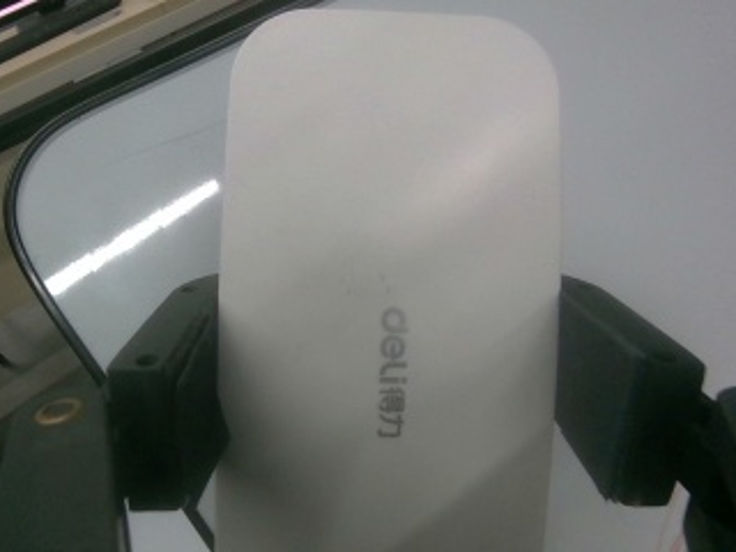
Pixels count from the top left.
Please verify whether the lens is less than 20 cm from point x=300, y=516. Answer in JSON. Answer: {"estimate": true}
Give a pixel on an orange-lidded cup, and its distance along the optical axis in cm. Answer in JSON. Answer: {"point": null, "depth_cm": null}
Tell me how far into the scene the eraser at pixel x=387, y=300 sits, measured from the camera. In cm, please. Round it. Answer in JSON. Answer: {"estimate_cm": 8}
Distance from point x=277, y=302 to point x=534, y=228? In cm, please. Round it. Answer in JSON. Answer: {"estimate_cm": 4}
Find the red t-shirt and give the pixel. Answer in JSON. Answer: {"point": null}
